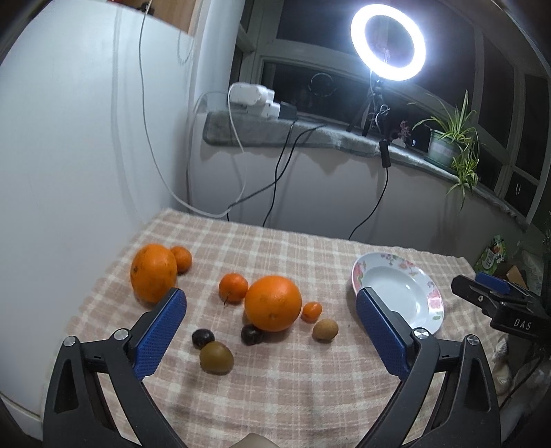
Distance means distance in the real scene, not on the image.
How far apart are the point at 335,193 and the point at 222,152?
12.21 inches

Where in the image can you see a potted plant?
[447,145]

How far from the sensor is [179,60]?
307mm

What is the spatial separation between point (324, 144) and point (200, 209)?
38.0cm

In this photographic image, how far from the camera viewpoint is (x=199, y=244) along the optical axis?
34.6 cm

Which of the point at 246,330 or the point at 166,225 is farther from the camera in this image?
the point at 166,225

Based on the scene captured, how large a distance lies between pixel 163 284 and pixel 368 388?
0.27 m

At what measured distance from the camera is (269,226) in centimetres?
60.4

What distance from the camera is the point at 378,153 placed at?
44.8 cm

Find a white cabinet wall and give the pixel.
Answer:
(69,155)

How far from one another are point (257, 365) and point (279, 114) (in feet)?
1.62

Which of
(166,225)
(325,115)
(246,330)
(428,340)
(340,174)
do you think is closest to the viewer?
(428,340)

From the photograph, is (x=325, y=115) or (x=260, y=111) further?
(x=325, y=115)

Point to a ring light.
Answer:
(387, 43)

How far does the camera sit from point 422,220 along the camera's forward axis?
21.59 inches

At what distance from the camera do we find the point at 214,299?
25.9 cm

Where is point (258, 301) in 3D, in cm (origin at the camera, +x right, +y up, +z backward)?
(-1.3, -7.4, -20.8)

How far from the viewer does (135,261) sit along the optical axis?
0.717 feet

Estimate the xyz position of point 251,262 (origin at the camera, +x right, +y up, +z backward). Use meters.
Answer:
(-0.031, -0.052, -0.330)

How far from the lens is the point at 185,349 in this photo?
191 mm
